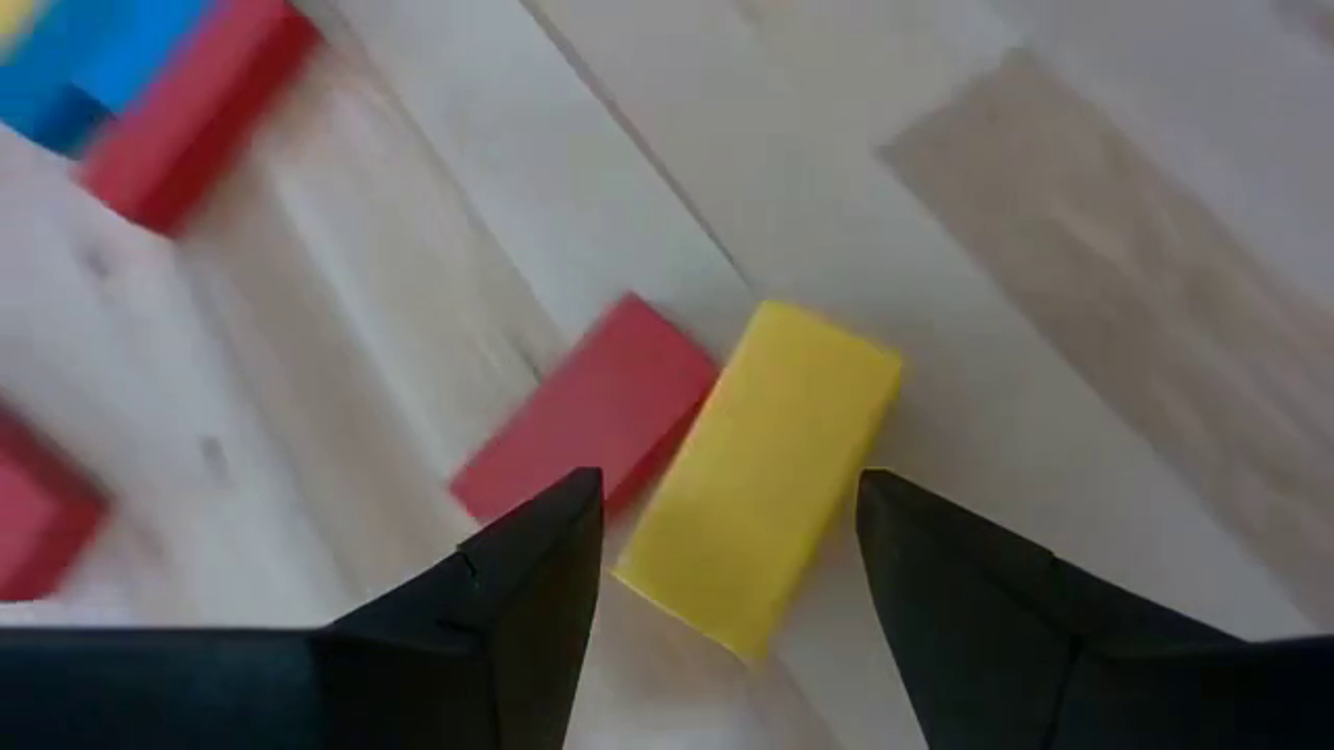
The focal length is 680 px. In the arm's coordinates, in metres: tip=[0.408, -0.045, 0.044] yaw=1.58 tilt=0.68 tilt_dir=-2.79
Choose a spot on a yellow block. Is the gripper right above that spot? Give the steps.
Yellow block: at (759, 476)
Going straight down, the gripper lands at: (746, 505)
Offset right in the image: about 0.002 m
Offset up in the image: about 0.005 m
Image right, in the arm's axes = (cos(yaw), sin(yaw)) = (cos(1.58), sin(1.58)) = (-0.009, 1.000)
Image up, in the arm's axes = (-sin(yaw), cos(yaw)) = (-1.000, -0.009)
Move = offset right * image right + offset up * image up = 0.002 * (-0.009, 1.000) + 0.005 * (-1.000, -0.009) = (-0.005, 0.002) m
New position = tip + move = (0.408, -0.045) + (-0.005, 0.002) = (0.403, -0.043) m
Length of the move = sqrt((-0.005)^2 + 0.002^2) = 0.005 m
Lined up (within 0.02 m)? 0.005 < 0.02, so yes
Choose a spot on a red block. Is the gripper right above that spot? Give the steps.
Red block: at (586, 407)
Going straight down, the gripper lands at: (746, 505)
Offset right in the image: about -0.036 m
Offset up in the image: about 0.022 m
Image right, in the arm's axes = (cos(yaw), sin(yaw)) = (cos(1.58), sin(1.58)) = (-0.009, 1.000)
Image up, in the arm's axes = (-sin(yaw), cos(yaw)) = (-1.000, -0.009)
Move = offset right * image right + offset up * image up = -0.036 * (-0.009, 1.000) + 0.022 * (-1.000, -0.009) = (-0.022, -0.036) m
New position = tip + move = (0.408, -0.045) + (-0.022, -0.036) = (0.386, -0.081) m
Length of the move = sqrt((-0.022)^2 + (-0.036)^2) = 0.042 m
Lined up (within 0.02 m)? 0.042 >= 0.02, so no
